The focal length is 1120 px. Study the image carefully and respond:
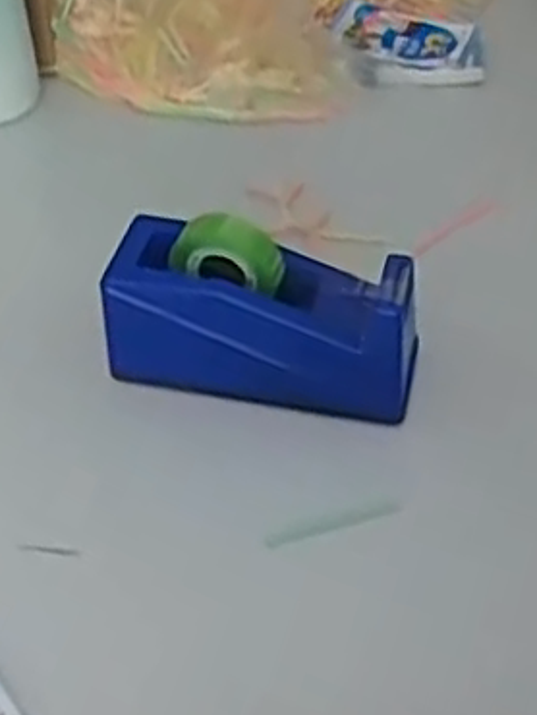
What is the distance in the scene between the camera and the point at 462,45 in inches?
31.47

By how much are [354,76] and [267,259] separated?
0.280 m

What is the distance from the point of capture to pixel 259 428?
55.1cm

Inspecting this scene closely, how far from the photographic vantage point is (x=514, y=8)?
0.839 metres

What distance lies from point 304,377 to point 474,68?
339mm

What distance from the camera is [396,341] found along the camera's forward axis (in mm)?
517

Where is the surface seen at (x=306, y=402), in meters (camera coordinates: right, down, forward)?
(0.018, 0.022, 0.548)

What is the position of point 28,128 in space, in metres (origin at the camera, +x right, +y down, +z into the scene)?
(-0.169, -0.161, 0.767)

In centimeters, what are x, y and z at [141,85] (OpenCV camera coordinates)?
(-8.7, -18.7, 75.5)

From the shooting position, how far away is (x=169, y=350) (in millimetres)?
546

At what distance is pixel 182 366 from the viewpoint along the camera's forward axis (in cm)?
55.0

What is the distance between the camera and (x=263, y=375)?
1.782 ft

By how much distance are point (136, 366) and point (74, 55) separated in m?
0.313

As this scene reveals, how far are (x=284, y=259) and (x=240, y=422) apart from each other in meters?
0.083

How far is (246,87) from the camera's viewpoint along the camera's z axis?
0.763 meters

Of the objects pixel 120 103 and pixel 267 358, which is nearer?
pixel 267 358

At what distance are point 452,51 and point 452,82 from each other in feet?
0.123

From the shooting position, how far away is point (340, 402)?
541mm

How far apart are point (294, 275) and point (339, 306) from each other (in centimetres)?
4.5
